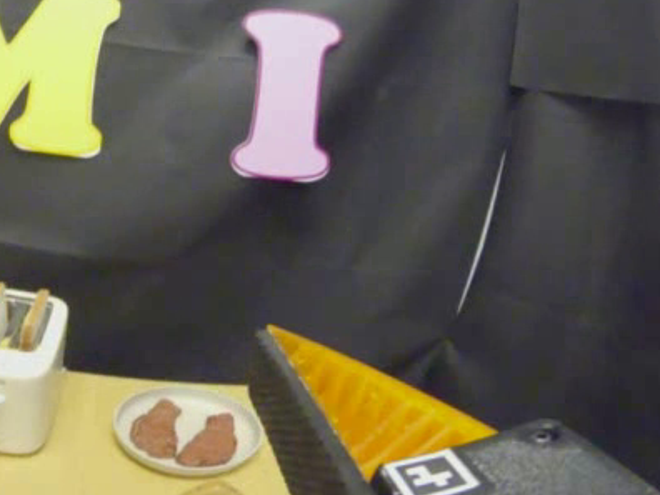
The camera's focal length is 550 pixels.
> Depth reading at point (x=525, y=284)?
around 0.986 meters
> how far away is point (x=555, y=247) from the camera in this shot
around 0.945 meters
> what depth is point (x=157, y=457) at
around 0.620 meters
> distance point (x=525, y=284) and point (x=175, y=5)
around 0.848 meters
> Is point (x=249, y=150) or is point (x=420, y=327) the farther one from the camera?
point (x=420, y=327)
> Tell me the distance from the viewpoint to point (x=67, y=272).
around 0.812 meters
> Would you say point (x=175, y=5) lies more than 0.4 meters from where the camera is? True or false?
true
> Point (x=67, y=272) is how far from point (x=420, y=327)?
around 0.681 meters
